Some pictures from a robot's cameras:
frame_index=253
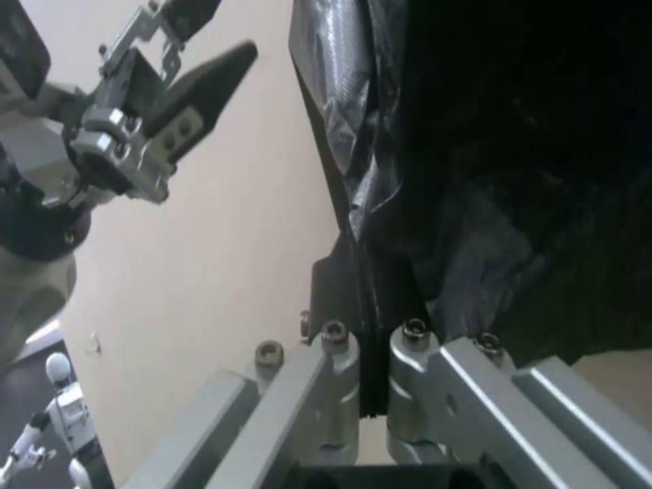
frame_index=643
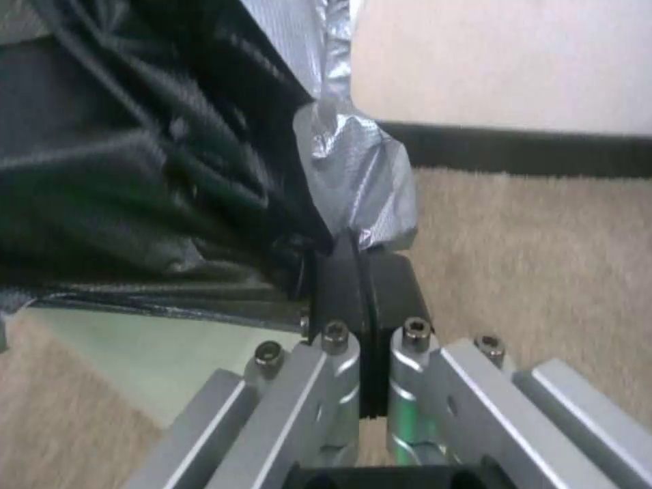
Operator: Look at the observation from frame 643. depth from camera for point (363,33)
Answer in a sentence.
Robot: From the lens, point (363,33) is about 40.9 centimetres away.
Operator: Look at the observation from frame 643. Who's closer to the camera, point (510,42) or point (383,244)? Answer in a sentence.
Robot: Looking at point (510,42) and point (383,244), the camera sits closer to point (383,244).
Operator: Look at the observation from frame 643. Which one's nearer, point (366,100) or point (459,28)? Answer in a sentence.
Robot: Of point (366,100) and point (459,28), the one in front from the camera's view is point (459,28).
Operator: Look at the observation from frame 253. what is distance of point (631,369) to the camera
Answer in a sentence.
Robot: The z-distance from the camera to point (631,369) is 27.4 centimetres.
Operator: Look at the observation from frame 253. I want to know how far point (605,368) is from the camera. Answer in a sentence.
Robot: Relative to the camera, point (605,368) sits at a depth of 28.3 centimetres.
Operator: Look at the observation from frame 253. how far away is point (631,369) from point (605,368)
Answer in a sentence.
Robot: Between point (605,368) and point (631,369), the distance is 1.7 centimetres.
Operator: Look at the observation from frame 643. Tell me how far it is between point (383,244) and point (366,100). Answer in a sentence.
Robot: The estimated distance from point (366,100) to point (383,244) is 36.2 centimetres.
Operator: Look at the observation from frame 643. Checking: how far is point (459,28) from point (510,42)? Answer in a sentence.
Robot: The straight-line distance between point (459,28) and point (510,42) is 6.7 centimetres.
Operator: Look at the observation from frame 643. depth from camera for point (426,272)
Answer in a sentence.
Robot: Point (426,272) is at a depth of 41.6 centimetres.
